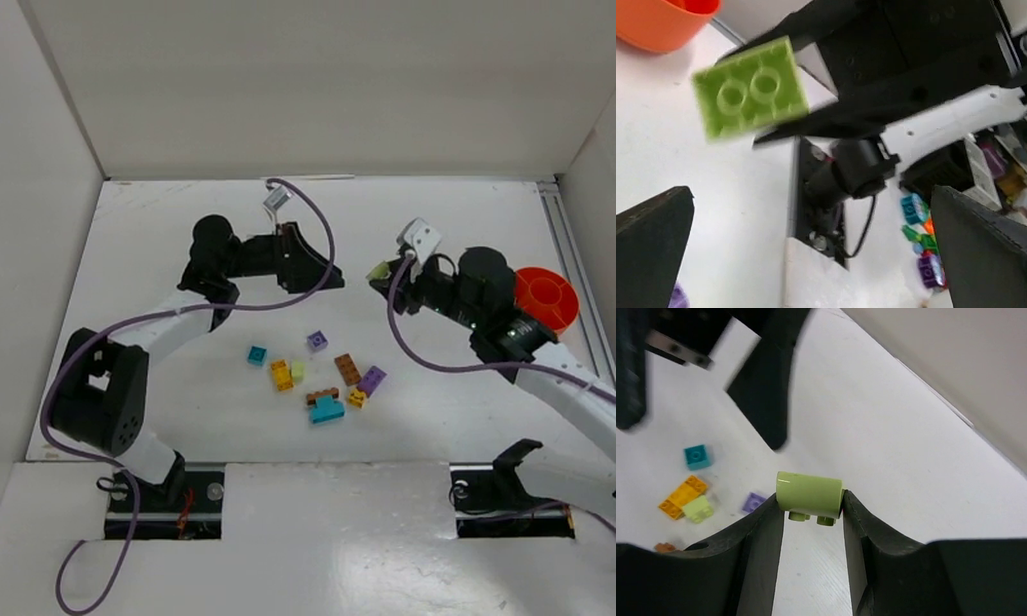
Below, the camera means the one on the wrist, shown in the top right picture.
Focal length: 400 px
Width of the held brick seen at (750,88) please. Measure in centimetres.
4.2
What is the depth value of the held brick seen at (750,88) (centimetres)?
15.6
